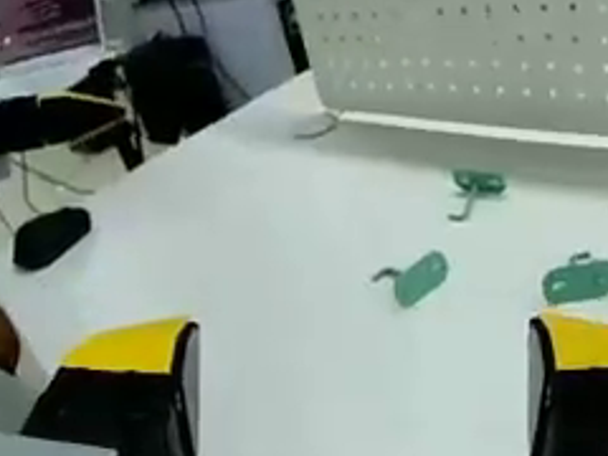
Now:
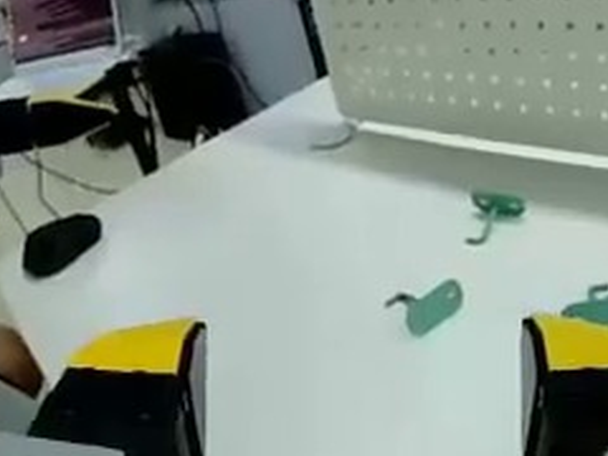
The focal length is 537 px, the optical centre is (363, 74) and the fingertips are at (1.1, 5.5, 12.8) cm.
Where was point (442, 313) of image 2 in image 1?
[428, 285]
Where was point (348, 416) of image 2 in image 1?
[339, 390]
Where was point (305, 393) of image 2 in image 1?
[296, 370]
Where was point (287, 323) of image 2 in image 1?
[276, 303]
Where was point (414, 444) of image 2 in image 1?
[405, 414]
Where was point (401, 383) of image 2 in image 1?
[389, 358]
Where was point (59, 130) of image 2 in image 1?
[54, 125]
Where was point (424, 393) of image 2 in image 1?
[412, 368]
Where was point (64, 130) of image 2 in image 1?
[58, 126]
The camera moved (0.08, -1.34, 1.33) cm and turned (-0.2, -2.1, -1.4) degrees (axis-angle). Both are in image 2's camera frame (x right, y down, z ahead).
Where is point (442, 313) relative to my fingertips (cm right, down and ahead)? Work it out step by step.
Match in image 1: (428, 285)
Lens distortion: too large to triangulate
Depth by eye ≈ 31.0 cm
Right of the camera ≈ 4.9 cm
Down from the camera ≈ 15.0 cm
From the fingertips = (right, down, depth) - fingertips = (4.9, 15.0, 31.0) - (1.1, 5.5, 12.8) = (3.8, 9.5, 18.2) cm
Is that point where the fingertips would close? no
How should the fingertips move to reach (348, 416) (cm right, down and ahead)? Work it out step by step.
Match in image 1: (339, 390)
Lens distortion: too large to triangulate
Depth by eye ≈ 25.3 cm
Right of the camera ≈ -0.8 cm
Down from the camera ≈ 18.9 cm
From the fingertips = (right, down, depth) - fingertips = (-0.8, 18.9, 25.3) - (1.1, 5.5, 12.8) = (-1.9, 13.4, 12.5) cm
Is that point where the fingertips would close? no
